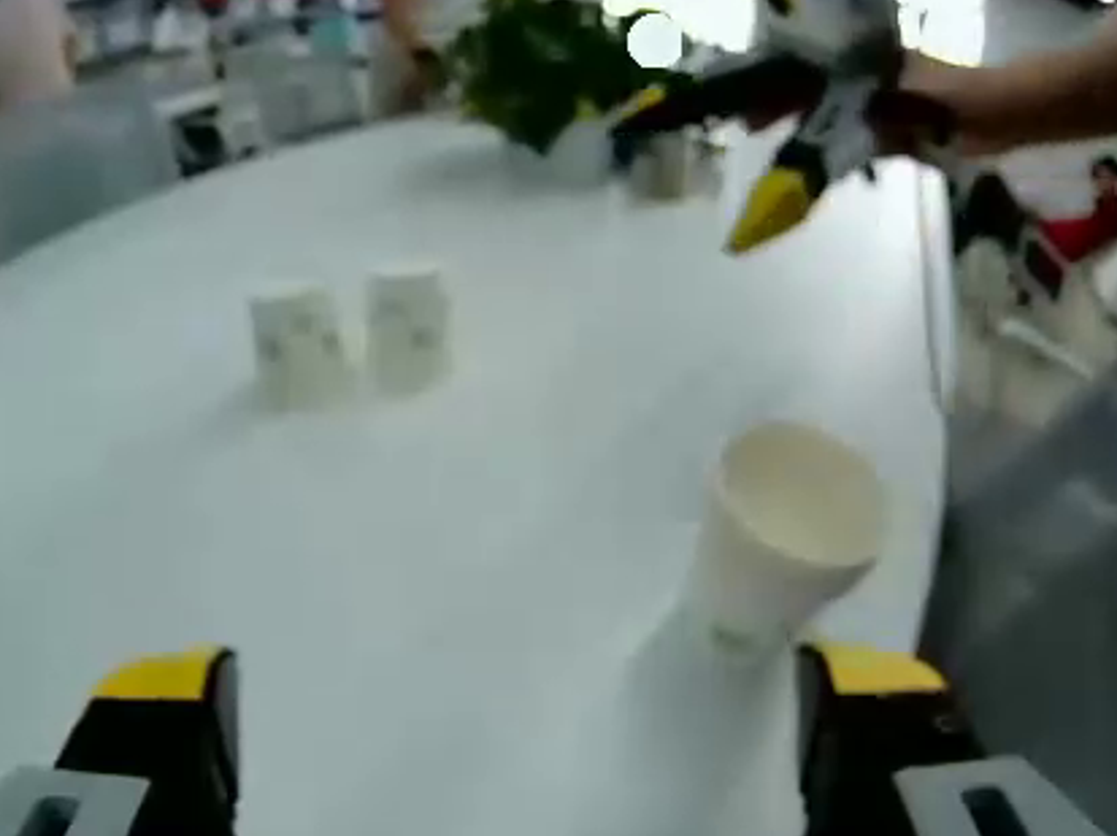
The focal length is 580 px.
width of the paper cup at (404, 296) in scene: 6 centimeters
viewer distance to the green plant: 63 centimeters
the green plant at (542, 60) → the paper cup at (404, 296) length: 47 centimeters
